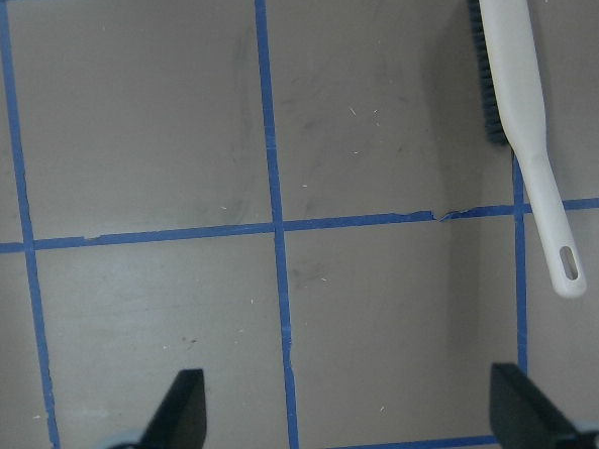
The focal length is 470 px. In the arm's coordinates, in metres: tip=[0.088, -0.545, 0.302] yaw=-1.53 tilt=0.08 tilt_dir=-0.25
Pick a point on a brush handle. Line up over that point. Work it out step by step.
Brush handle: pixel (562, 254)
Spot straight below the gripper: (317, 258)
Gap right in the image ≈ 0.199 m
Gap up in the image ≈ 0.009 m
Image right, in the arm's axes = (cos(yaw), sin(yaw)) = (cos(-1.53), sin(-1.53)) = (0.041, -0.999)
Image up, in the arm's axes = (-sin(yaw), cos(yaw)) = (0.999, 0.041)
Move = gap right × image right + gap up × image up = 0.199 × (0.041, -0.999) + 0.009 × (0.999, 0.041) = (0.017, -0.198) m
Goal = tip + move = (0.088, -0.545) + (0.017, -0.198) = (0.105, -0.743) m
Distance to move = √(0.017² + (-0.198)²) = 0.199 m
Lined up before moving (within 0.02 m)? 0.199 ≥ 0.02, so no
